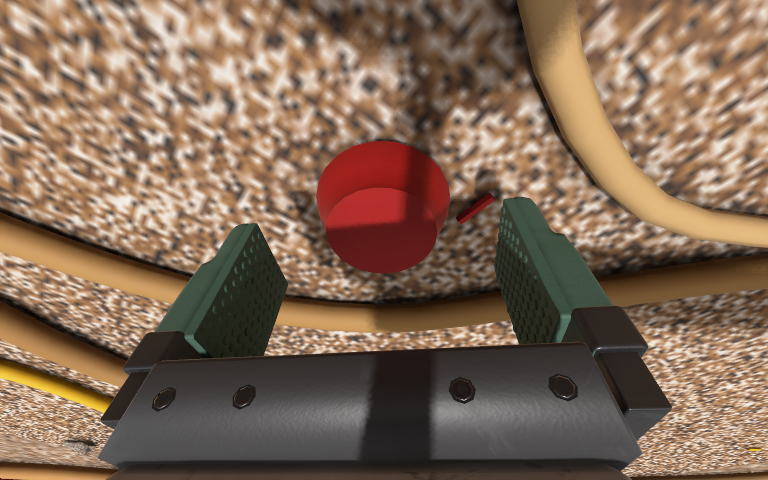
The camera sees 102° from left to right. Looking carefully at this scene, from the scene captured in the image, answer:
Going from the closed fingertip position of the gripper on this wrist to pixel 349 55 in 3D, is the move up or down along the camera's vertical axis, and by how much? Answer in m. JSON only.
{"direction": "up", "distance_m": 0.084}

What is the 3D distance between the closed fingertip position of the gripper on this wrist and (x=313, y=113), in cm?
7.6

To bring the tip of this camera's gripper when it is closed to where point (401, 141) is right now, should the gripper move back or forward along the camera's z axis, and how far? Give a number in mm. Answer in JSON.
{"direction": "forward", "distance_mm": 29}

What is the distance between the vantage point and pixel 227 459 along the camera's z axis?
5.5cm

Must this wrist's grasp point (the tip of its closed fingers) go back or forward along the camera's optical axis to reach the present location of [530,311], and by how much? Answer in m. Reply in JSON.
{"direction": "back", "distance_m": 0.039}

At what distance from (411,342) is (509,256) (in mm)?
198

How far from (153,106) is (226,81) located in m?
0.042

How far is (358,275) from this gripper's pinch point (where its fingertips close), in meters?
0.102

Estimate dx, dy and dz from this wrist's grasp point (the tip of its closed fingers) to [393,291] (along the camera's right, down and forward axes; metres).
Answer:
(0.008, 0.037, 0.108)

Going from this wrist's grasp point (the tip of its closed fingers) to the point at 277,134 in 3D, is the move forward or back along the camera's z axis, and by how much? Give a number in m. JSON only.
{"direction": "forward", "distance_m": 0.029}

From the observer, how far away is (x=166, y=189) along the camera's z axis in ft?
0.604

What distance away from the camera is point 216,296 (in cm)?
9.6

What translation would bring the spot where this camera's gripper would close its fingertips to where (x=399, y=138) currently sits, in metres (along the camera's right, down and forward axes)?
(0.009, -0.055, 0.028)

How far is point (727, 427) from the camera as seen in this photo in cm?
39.7

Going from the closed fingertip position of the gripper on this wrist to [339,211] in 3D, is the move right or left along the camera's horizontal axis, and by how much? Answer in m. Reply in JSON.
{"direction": "left", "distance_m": 0.020}

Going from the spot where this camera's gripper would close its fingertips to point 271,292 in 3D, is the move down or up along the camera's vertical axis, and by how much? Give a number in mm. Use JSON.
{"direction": "down", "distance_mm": 19}

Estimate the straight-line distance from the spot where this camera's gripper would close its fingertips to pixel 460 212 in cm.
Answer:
7.7

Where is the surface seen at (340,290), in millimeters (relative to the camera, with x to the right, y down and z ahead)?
(-34, 39, 240)

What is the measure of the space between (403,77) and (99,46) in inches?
5.28

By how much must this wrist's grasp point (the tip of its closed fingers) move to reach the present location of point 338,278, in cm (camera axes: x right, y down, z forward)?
(-3.3, 2.6, 10.0)
